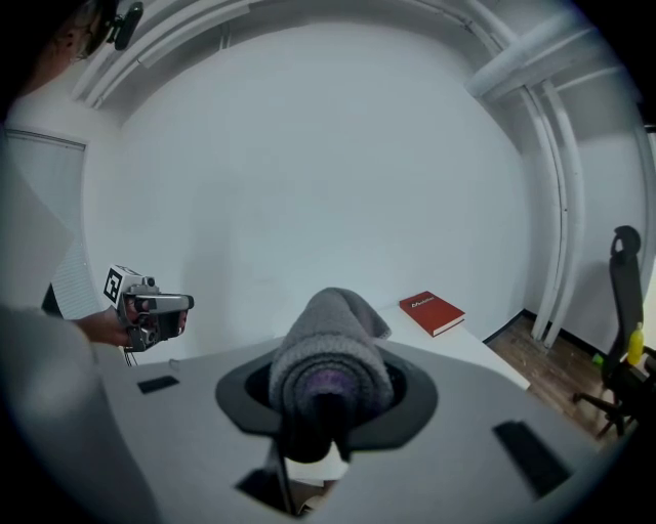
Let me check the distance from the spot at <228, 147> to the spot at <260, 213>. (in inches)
14.6 in

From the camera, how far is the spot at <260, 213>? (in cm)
61.9 cm

